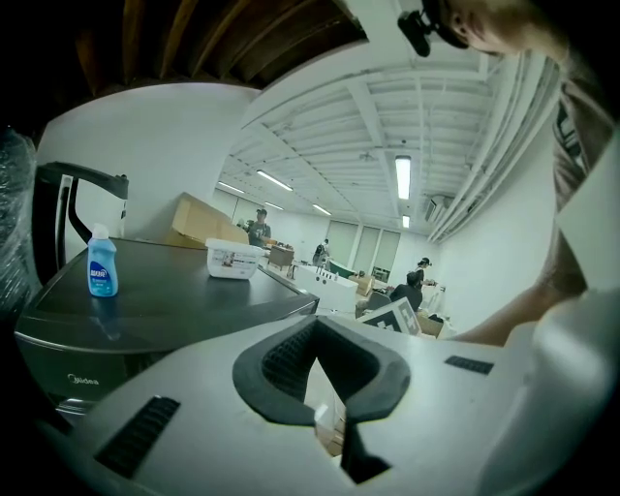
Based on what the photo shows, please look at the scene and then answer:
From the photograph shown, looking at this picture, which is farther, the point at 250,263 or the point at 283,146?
the point at 283,146

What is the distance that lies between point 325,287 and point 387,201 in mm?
2692

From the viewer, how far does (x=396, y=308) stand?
163mm

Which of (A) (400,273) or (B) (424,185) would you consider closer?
(B) (424,185)

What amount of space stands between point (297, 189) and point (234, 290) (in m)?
4.485

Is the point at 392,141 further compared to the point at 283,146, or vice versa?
the point at 283,146

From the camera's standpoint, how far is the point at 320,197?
4399 mm

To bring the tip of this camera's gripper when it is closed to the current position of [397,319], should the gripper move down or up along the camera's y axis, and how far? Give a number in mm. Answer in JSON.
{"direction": "down", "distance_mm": 39}

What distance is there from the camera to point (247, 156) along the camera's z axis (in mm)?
3197

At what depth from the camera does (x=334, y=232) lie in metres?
4.693

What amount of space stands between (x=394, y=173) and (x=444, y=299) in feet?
9.374

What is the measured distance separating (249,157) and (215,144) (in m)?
2.487

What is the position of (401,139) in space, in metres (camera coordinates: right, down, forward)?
(1.151, -1.388, 1.468)

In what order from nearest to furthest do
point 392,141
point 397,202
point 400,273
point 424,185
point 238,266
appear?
point 238,266, point 392,141, point 424,185, point 397,202, point 400,273

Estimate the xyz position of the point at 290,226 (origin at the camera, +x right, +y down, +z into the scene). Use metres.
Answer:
(-0.821, -0.724, 5.271)

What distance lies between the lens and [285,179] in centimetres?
411.0

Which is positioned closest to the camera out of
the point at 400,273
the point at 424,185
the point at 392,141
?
the point at 392,141

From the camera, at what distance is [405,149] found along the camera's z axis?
4.559ft

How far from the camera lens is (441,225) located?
2746 millimetres

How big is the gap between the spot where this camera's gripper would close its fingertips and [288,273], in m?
4.462

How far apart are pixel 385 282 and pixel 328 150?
3.764 metres

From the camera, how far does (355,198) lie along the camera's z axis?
13.338ft

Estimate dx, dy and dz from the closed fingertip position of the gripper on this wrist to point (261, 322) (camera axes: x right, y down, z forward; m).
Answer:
(-0.101, 0.085, 0.129)

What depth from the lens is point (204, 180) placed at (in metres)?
1.239

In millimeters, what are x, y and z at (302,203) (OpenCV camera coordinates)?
(-324, -1387, 4695)

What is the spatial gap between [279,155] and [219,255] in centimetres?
328.2

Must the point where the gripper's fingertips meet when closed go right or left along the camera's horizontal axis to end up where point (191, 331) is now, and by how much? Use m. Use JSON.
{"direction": "left", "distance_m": 0.179}
